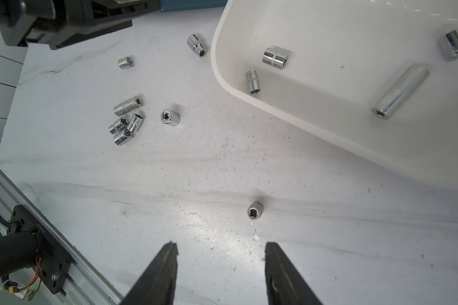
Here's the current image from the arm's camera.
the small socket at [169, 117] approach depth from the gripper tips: 19.0 centimetres
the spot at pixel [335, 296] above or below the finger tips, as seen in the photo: below
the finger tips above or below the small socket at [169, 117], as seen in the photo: below
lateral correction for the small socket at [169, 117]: left
